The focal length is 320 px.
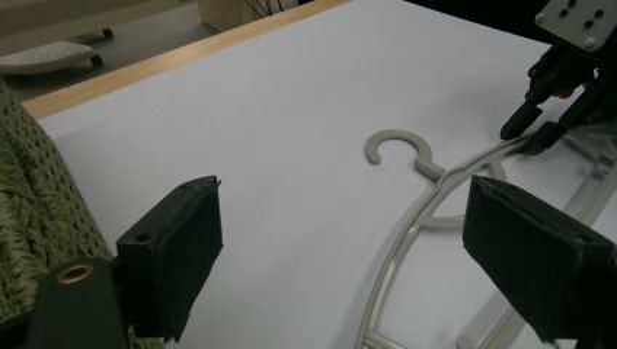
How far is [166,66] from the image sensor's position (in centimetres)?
47.0

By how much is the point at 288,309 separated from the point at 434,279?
10.6 cm

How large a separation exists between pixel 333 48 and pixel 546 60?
26.9 centimetres

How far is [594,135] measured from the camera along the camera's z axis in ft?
1.049

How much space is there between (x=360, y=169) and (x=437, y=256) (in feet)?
0.341

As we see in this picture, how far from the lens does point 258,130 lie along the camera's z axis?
0.342 meters

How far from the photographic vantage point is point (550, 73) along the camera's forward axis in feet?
0.949

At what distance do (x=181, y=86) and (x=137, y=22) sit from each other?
2001 mm

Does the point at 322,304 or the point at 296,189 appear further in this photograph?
the point at 296,189

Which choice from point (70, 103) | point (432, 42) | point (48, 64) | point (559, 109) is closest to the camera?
point (559, 109)

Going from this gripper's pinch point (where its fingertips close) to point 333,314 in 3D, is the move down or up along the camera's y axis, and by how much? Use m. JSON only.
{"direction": "down", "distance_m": 0.086}

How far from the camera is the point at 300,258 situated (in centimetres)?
23.8

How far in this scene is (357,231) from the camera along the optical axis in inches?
10.01

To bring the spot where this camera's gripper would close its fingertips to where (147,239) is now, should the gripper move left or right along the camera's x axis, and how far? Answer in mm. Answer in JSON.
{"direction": "left", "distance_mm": 44}

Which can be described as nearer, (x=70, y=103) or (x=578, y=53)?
(x=578, y=53)

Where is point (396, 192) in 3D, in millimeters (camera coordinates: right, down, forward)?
(78, 16, 282)

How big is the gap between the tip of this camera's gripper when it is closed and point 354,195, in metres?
0.170

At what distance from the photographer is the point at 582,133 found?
322 millimetres

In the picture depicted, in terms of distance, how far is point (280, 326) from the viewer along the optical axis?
0.205 metres

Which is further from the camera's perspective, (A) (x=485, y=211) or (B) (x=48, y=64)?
(B) (x=48, y=64)

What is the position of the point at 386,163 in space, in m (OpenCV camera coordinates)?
(0.075, -0.011, 0.306)

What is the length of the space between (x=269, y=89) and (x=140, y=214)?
0.213 metres

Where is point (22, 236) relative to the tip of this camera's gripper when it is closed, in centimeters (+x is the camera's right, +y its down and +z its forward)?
(-11.4, 1.5, 0.1)

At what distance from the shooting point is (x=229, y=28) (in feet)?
5.894

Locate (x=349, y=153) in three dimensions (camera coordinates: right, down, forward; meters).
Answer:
(0.041, -0.021, 0.317)

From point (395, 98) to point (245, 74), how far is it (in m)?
0.197

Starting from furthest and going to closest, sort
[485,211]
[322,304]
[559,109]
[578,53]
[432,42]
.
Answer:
[432,42] > [559,109] > [578,53] > [322,304] > [485,211]
